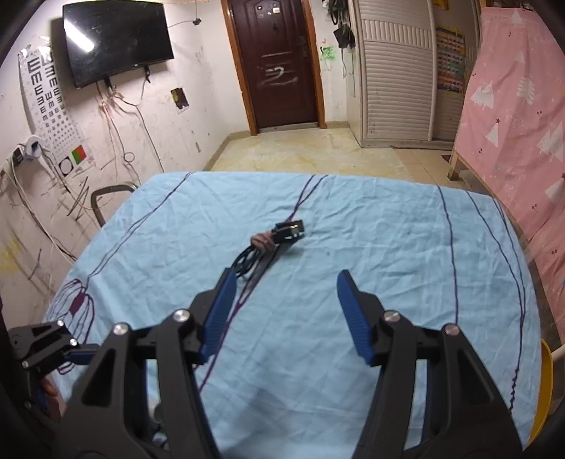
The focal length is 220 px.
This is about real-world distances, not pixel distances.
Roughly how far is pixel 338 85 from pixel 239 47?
118.1 cm

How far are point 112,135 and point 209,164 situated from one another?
119.0cm

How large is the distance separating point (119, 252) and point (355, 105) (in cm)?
213.0

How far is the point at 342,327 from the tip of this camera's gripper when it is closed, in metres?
0.052

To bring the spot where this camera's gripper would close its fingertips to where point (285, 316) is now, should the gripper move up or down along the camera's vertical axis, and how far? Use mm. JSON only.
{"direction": "down", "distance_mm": 31}

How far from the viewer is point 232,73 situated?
1.957 m

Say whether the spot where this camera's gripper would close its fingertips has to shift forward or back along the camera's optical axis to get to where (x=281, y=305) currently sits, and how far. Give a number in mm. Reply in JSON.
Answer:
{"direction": "forward", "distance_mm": 25}

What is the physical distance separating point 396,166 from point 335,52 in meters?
1.377

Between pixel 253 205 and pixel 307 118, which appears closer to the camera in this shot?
pixel 253 205

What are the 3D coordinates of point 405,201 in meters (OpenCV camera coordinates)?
(0.128, -0.022, 0.209)

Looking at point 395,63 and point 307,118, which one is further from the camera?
point 307,118

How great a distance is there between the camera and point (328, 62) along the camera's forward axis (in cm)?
181.5

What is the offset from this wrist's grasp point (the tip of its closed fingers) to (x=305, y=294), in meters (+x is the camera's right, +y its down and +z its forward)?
(0.013, 0.018, 0.029)

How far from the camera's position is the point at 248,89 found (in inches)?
83.91

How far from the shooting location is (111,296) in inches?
6.64

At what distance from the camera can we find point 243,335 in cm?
13.9

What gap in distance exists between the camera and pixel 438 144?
5.656 ft

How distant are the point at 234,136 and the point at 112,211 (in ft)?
6.414

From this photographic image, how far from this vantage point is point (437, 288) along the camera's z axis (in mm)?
138

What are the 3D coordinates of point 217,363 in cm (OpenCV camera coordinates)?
(-4.8, 9.9, 12.3)

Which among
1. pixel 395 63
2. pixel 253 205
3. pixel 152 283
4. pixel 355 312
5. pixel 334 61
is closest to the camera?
pixel 355 312

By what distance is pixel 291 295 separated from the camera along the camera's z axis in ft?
0.522

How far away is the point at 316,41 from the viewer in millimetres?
1656

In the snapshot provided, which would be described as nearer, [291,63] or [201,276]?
[201,276]

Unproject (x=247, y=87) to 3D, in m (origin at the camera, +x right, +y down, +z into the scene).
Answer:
(-0.445, -1.536, 2.095)

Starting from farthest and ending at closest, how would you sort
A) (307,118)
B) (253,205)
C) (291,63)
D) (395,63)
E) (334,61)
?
(307,118) → (291,63) → (334,61) → (395,63) → (253,205)

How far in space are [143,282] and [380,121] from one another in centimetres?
205.3
